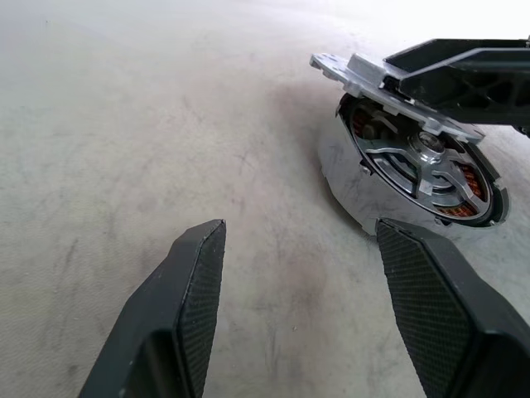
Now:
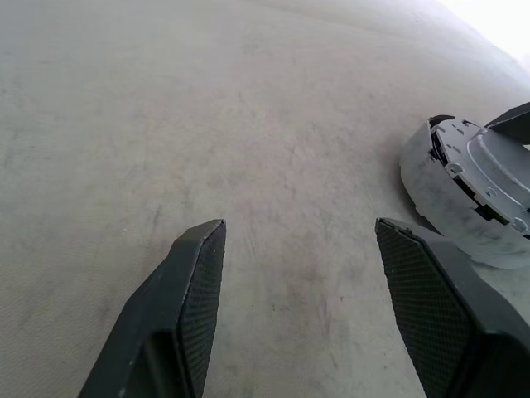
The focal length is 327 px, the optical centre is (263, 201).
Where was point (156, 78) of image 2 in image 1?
[85, 89]
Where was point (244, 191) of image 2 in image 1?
[183, 211]
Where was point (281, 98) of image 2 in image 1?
[232, 99]
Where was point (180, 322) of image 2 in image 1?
on the gripper
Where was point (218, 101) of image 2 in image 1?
[158, 109]
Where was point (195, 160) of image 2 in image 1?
[125, 180]
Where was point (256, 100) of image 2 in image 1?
[203, 104]
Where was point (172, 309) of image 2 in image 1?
on the gripper
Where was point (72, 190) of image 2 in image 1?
out of view
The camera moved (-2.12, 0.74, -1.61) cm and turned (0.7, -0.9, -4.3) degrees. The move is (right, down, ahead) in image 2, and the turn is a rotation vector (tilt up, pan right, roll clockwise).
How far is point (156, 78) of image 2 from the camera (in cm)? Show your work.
Match in image 1: (85, 89)
Lens distortion: small
Corrected for the turn = (85, 89) rotated by (-0.7, 0.9, 4.3) degrees = (101, 82)
Shift in x = 101 - 156 = -55 px
Pixels from centre = 101 - 263 = -162 px
Depth = (focal length × move right - pixels from centre × move ahead) / shift = (327 × (-2.12) - (-162) × (-1.61)) / (-55) = (-693.24 - 260.82) / (-55) = -954.06 / (-55) = 17.3 cm
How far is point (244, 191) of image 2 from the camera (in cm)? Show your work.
Match in image 1: (183, 211)
Lens distortion: small
Corrected for the turn = (183, 211) rotated by (-0.7, 0.9, 4.3) degrees = (188, 209)
Shift in x = 188 - 244 = -56 px
Pixels from centre = 188 - 263 = -75 px
Depth = (focal length × move right - pixels from centre × move ahead) / shift = (327 × (-2.12) - (-75) × (-1.61)) / (-56) = (-693.24 - 120.75) / (-56) = -813.99 / (-56) = 14.5 cm
